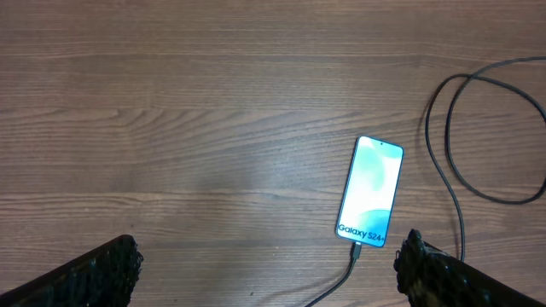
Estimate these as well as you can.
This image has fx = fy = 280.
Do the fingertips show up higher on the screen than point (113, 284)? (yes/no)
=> Yes.
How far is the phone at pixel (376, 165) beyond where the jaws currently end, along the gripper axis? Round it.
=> Estimated 30 centimeters.
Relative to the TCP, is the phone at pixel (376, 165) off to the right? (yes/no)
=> yes
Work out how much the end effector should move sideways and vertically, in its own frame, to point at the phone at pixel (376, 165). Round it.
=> Go 16 centimeters right and 13 centimeters down.
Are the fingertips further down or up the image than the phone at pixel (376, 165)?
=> The fingertips are further down in the image.
